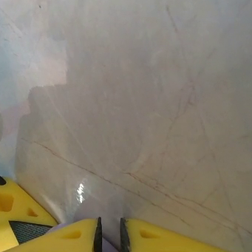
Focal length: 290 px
Operator: Is the spot at column 65, row 30 out past 3 centimetres from the camera?
Robot: yes
Operator: What's the camera depth reading for the spot at column 86, row 70? I need it in centimetres. Digits only.
Robot: 7.0
Operator: How far would I have to move to get from the spot at column 53, row 174 to the spot at column 65, row 30 in a straight line? I need it in centimetres. Digits only.
Robot: 6.2
Operator: Checking: how far is the spot at column 188, row 219 from my camera right now? I need it in centimetres. Digits only.
Robot: 7.3
Operator: Depth estimate for the spot at column 225, row 139, please. I need it in centimetres. Digits only.
Robot: 5.5
